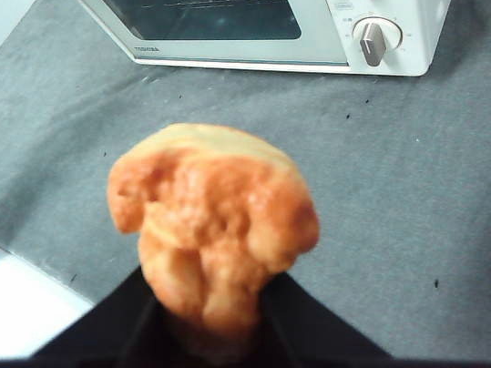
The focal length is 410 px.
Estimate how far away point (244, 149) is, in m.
0.09
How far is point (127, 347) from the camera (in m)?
0.07
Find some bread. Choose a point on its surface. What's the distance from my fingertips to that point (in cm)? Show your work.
Where the fingertips would meet: pixel (210, 246), depth ~ 12.3 cm
Bread: pixel (213, 222), depth ~ 8.1 cm
Ahead = object depth - fingertip depth = 8.1 - 12.3 = -4.2 cm
Right of the fingertips ~ 0.0 cm
Down from the fingertips ~ -1.5 cm
Total distance = sqrt(ahead**2 + right**2 + down**2) = sqrt((-4.2)**2 + 0.0**2 + (-1.5)**2) = 4.5 cm
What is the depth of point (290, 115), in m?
0.42
